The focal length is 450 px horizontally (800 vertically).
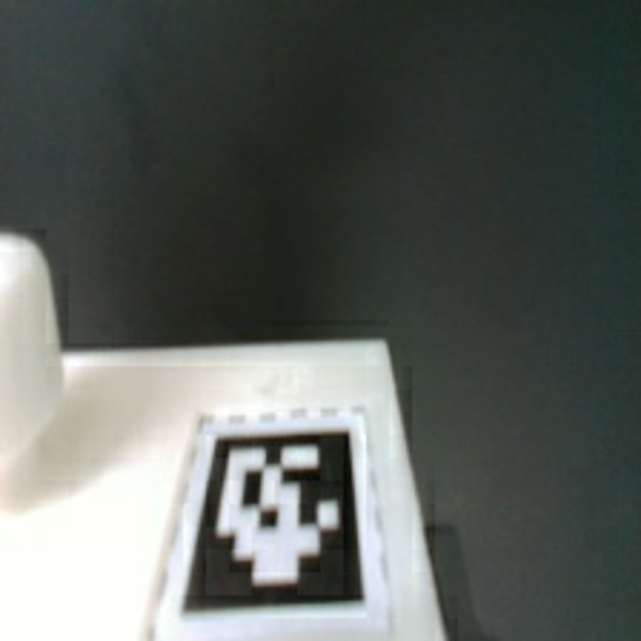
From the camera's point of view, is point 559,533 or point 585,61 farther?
point 559,533

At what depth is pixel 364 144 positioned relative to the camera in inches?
4.90

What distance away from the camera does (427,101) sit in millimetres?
122

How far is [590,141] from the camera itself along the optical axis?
12.4cm

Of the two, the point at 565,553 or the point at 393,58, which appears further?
the point at 565,553

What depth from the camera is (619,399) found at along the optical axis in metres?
0.139

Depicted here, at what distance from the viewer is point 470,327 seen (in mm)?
134

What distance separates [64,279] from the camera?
13.2 cm

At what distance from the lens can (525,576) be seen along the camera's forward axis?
0.494 feet

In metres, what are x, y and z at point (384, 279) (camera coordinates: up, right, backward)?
(0.006, 0.017, -0.132)

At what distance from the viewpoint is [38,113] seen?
0.123 metres

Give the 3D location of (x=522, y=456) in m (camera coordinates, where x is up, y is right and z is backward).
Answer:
(-0.025, 0.062, -0.142)

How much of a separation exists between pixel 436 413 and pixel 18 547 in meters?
0.108

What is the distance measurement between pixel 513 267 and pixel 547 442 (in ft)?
0.115

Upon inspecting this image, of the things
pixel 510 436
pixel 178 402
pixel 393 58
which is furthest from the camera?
pixel 510 436

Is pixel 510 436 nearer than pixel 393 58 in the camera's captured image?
No

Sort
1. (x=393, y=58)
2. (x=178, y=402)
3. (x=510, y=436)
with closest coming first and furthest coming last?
(x=178, y=402), (x=393, y=58), (x=510, y=436)

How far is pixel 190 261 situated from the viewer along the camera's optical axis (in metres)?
0.131

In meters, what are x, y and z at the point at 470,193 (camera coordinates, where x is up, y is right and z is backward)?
(0.019, 0.041, -0.127)

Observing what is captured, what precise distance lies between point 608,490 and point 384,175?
0.304 feet

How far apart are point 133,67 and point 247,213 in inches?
1.44

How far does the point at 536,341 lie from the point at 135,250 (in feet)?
0.389

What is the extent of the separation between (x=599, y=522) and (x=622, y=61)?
3.18 inches
